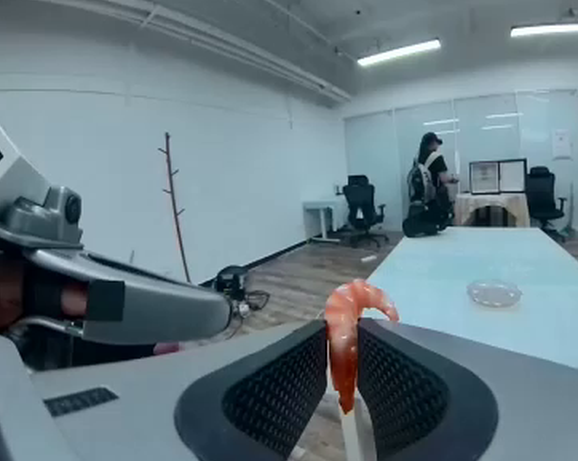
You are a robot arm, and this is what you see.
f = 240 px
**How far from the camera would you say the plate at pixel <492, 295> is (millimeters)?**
517 mm or so.

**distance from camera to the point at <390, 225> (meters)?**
It's roughly 4.295 m from the lens.

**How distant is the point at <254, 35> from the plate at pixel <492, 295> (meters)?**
I get 3.659 m.

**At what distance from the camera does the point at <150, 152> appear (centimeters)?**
It's 229.5 cm away.

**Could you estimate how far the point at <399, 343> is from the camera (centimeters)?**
Close to 7.5 cm.

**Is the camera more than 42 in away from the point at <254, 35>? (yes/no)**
Yes.

